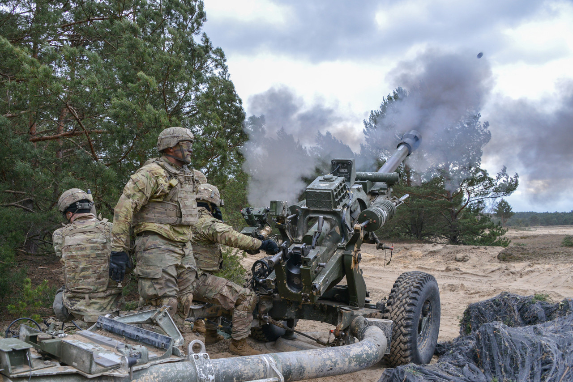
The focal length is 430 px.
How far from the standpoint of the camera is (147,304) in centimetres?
401

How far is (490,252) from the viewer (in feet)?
43.4

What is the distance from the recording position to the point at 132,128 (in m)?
5.83

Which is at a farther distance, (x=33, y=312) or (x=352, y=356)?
(x=33, y=312)

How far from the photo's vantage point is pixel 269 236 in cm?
526

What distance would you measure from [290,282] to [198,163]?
286 cm

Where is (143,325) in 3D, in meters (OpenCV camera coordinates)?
(-1.05, 0.99, 3.11)

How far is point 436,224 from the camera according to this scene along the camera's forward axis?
690 inches

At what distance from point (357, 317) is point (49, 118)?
16.8ft

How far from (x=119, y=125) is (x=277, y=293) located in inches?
122

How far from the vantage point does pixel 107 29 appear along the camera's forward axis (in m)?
7.55

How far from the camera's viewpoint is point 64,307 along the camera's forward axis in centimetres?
402

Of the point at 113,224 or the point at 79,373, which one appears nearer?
the point at 79,373

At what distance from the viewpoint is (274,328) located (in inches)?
223

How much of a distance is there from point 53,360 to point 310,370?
1632 mm

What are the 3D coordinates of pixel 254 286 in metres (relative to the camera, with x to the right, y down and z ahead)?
(-0.38, 1.15, 5.12)

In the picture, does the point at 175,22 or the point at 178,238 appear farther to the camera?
the point at 175,22

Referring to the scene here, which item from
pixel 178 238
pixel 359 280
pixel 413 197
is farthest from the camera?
pixel 413 197

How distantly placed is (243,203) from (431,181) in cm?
894

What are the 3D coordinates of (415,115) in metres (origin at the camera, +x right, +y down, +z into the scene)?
(2.63, -1.55, 8.66)

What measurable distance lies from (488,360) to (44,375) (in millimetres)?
3355

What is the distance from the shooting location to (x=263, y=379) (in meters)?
2.68

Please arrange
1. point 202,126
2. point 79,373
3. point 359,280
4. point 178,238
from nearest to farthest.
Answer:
point 79,373 < point 178,238 < point 359,280 < point 202,126
